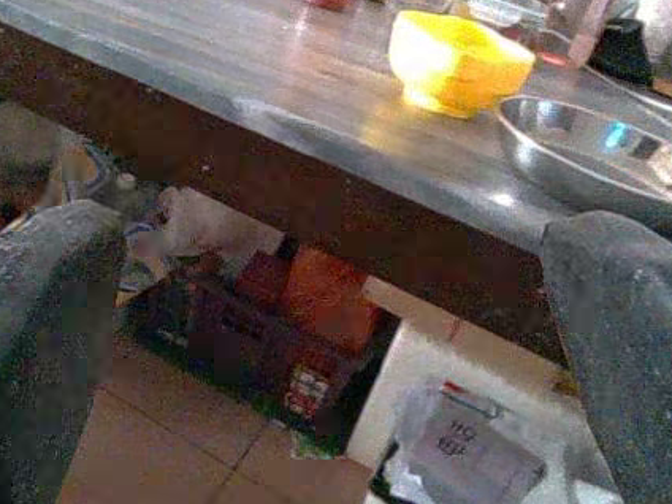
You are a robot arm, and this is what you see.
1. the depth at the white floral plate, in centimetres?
Not found
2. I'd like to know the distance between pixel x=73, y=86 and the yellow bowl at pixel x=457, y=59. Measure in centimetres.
29.0
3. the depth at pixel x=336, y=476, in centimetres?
107.0
